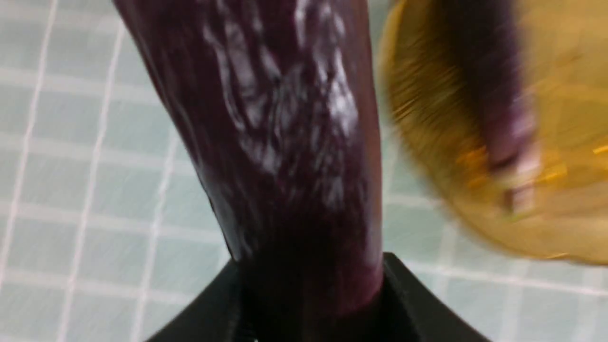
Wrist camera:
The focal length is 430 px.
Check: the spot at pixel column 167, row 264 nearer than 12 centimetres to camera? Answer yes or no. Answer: No.
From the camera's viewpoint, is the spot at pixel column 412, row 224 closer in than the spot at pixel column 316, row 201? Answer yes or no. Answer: No.
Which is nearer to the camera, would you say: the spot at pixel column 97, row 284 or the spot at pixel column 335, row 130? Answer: The spot at pixel column 335, row 130.
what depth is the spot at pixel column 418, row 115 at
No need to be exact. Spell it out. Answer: Twenty-seven centimetres.
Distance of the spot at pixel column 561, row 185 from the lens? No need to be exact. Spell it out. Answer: Twenty-seven centimetres.
